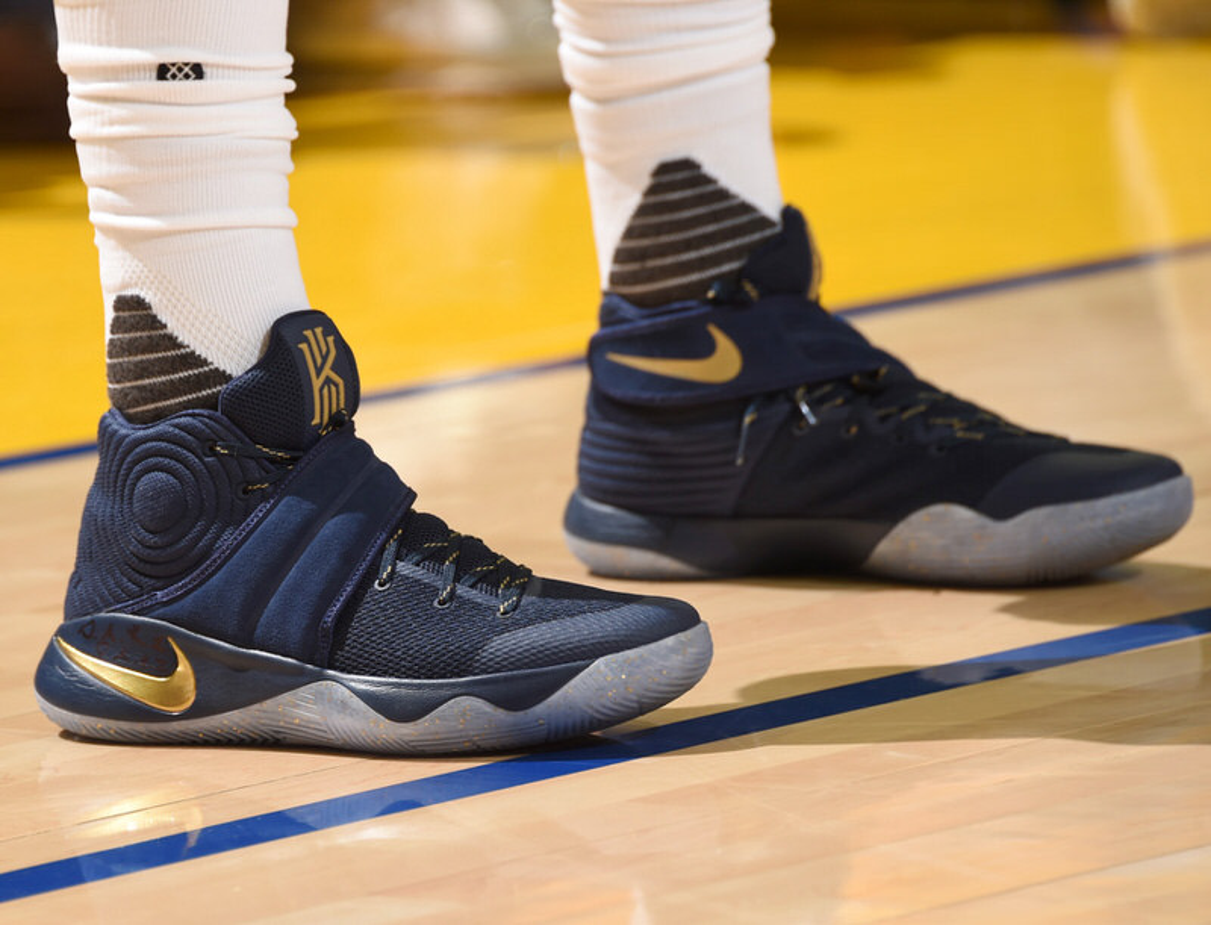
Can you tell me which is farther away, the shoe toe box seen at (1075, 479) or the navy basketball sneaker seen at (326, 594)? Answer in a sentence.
Out of the shoe toe box seen at (1075, 479) and the navy basketball sneaker seen at (326, 594), the one further from the camera is the shoe toe box.
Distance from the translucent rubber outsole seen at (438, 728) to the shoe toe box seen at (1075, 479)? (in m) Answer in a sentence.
The actual distance between the shoe toe box seen at (1075, 479) and the translucent rubber outsole seen at (438, 728) is close to 0.39 m.
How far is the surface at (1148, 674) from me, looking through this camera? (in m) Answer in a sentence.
Along the camera's viewing axis, the surface at (1148, 674) is 1.23 m out.
